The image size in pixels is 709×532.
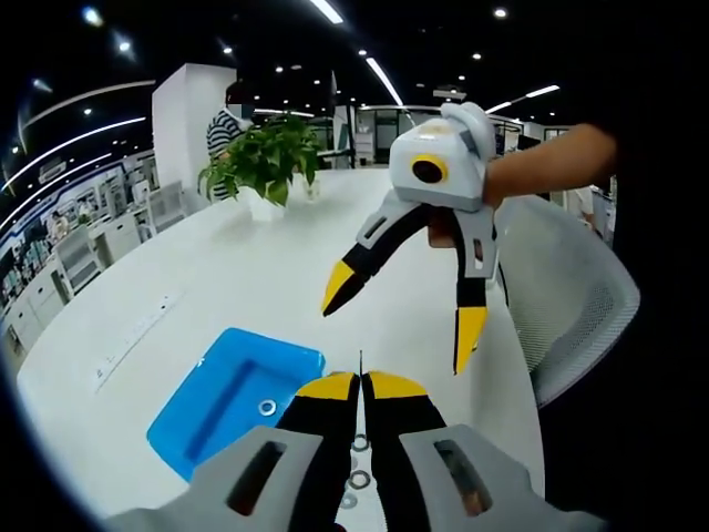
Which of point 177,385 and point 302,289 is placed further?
point 302,289

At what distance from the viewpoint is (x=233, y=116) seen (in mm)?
1131

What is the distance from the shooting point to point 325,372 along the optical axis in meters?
0.240

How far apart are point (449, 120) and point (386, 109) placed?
20.544ft

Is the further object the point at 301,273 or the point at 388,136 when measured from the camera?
the point at 388,136

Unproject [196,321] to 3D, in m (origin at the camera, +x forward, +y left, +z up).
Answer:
(0.303, 0.262, -0.090)

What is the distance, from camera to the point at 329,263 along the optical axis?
452 millimetres

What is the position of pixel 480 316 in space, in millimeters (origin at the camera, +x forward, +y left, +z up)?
(147, -85, -36)

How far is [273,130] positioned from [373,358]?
680 mm

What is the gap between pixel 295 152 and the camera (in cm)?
58.3

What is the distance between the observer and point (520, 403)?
0.174 metres

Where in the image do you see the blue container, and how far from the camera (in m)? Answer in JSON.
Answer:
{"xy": [209, 405], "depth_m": 0.177}

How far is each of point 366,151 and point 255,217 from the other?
5.720 metres

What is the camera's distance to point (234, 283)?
1.307 ft

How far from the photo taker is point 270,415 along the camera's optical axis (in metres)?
0.186

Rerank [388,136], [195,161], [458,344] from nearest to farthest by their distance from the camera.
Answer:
[458,344] → [195,161] → [388,136]

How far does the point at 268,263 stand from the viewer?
1.521 ft

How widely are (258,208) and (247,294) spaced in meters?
0.405
